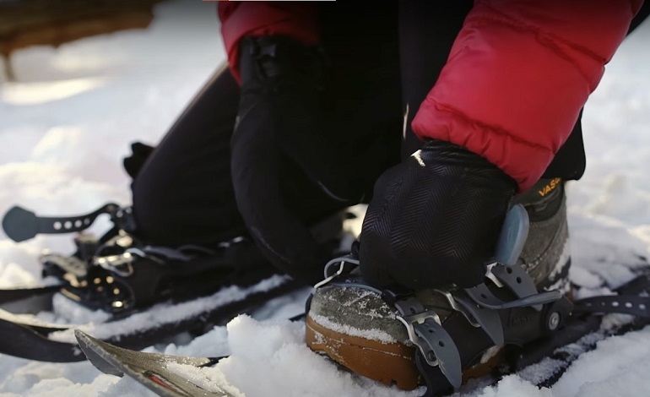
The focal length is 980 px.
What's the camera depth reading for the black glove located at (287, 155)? Around 110.8 centimeters
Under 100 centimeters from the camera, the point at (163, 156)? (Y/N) N
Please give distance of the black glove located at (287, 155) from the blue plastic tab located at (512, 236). Around 33.4 centimeters
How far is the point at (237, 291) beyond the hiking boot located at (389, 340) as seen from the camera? Around 32.2 centimeters
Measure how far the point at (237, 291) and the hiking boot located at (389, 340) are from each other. Around 36.3 centimeters
